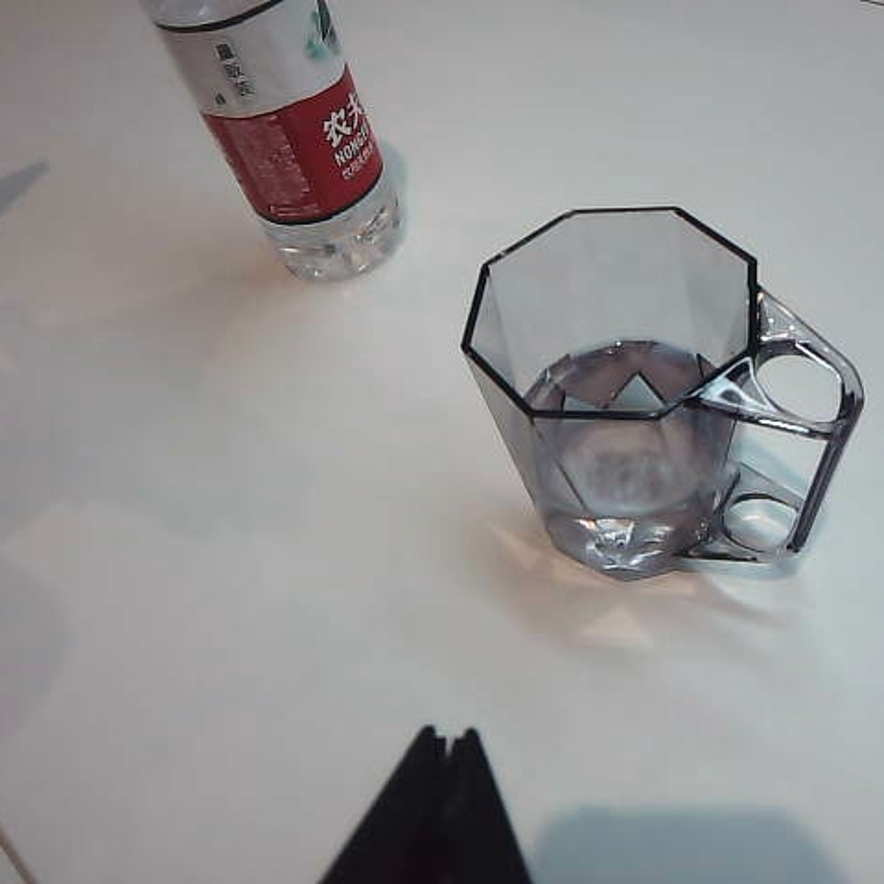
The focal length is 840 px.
Along the image's vertical axis, the bottle is displaced from the mug in this direction: up.
In this photo, the way the mug must go, left or right, to reach the bottle is left.
